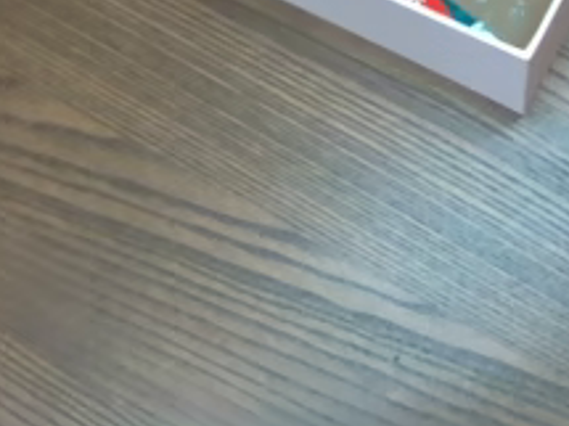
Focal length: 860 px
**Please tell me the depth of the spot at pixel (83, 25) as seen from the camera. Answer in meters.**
Approximately 0.468 meters.

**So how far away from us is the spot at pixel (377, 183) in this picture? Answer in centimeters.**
Roughly 41.9 centimeters.

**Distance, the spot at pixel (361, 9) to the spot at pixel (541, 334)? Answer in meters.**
0.170 meters or so.

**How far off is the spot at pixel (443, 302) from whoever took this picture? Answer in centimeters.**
It's roughly 40.6 centimeters from the lens.

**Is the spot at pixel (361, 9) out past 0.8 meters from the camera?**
no

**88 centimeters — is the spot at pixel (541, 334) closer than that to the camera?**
yes

